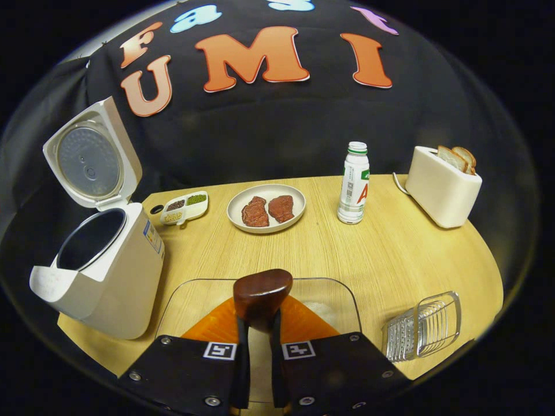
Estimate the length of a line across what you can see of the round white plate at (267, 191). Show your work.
Physical span ≈ 20.5 cm
Opposite edges: (227, 215), (305, 202)
Apparent span = √((305 − 227)² + (215 − 202)²) = 79 px
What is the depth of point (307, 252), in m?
0.341
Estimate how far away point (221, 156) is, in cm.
70.0
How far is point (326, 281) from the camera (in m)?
0.264
